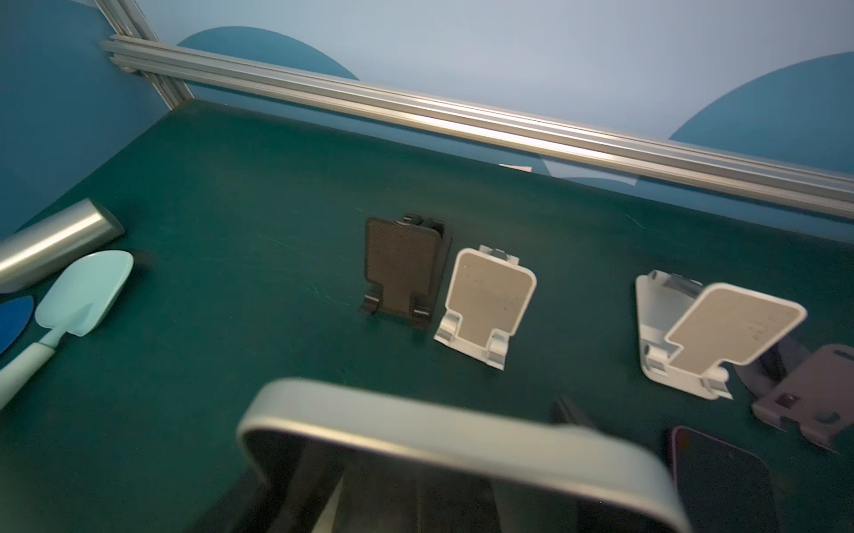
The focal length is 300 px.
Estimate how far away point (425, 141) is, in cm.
45.8
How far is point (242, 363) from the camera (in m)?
0.285
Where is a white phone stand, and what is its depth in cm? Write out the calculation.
Location: (489, 300)
Endpoints: (448, 289), (522, 319)
Span in the image = √((522 − 448)² + (319 − 289)²) = 80 px
Real span ≈ 6.7 cm
Distance = focal length × real span / span in the image = 300 × 6.7 / 80 = 25.1 cm
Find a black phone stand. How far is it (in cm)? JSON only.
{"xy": [400, 268], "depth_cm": 27.3}
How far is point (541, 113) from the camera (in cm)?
37.6
